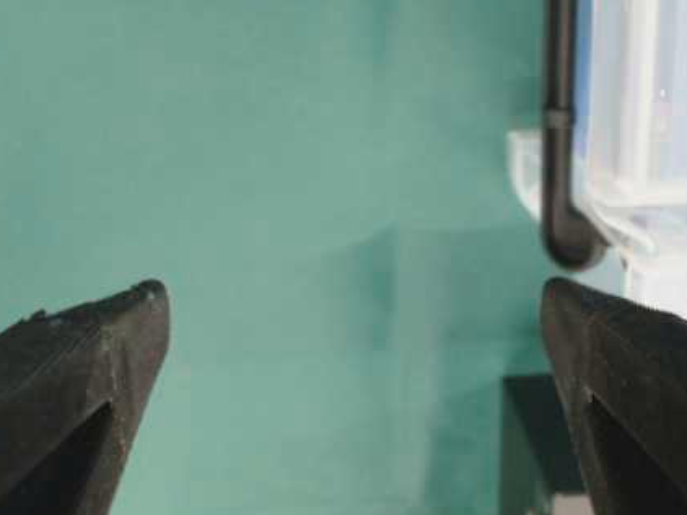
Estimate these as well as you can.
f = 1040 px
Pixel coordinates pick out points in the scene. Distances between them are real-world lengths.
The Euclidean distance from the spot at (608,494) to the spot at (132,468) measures 0.34 m.
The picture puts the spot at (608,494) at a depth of 0.14 m.
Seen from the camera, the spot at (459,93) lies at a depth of 0.40 m.
